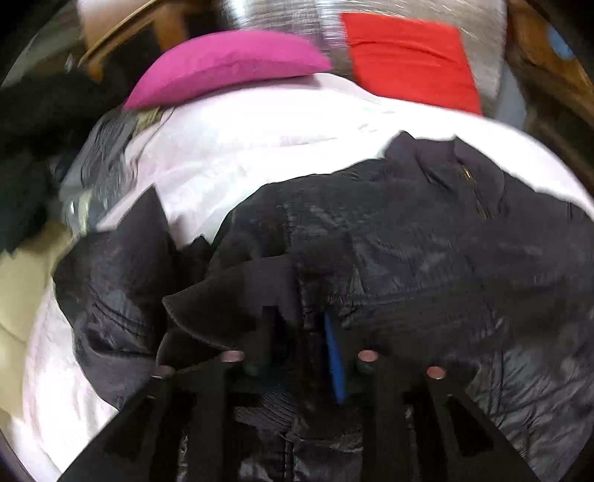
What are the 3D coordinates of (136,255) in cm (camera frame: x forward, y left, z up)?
(12.4, 10.6, -0.8)

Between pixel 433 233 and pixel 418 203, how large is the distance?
0.107 feet

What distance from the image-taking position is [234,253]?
0.481ft

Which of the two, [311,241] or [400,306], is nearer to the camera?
[400,306]

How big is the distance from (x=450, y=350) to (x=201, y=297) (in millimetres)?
145

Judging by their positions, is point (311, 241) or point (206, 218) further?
point (206, 218)

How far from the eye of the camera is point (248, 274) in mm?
118

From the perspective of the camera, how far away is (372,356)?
7.2 centimetres

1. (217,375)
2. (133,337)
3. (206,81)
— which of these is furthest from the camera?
(206,81)

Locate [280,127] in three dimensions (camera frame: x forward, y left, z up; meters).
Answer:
(0.336, 0.026, 0.184)

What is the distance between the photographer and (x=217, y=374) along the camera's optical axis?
6.2cm

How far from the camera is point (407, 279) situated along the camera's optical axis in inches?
5.33

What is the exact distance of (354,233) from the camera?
0.16m

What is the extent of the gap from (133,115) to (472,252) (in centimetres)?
58.9

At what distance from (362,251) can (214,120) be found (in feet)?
1.16

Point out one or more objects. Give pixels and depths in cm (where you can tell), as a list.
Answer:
- dark quilted jacket [410,241]: 15.1 cm
- pink pillow [230,62]: 27.9 cm
- ribbed cuff [230,293]: 11.2 cm
- red cushion [410,58]
- white bed cover [260,140]: 34.3 cm

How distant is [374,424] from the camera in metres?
0.04

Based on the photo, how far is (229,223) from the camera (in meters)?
0.17
